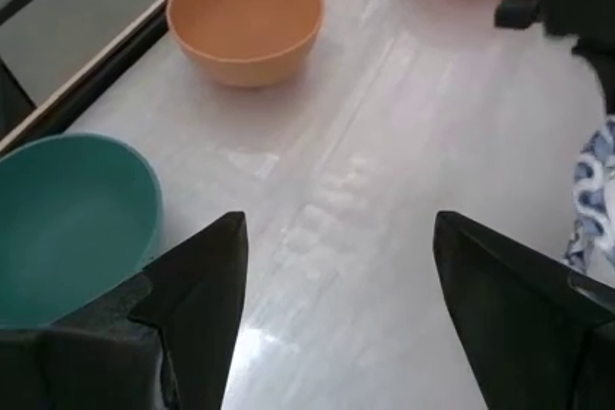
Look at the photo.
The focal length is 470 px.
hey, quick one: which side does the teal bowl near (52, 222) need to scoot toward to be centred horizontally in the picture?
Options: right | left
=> right
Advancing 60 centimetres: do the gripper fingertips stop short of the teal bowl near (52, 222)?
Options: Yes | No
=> No
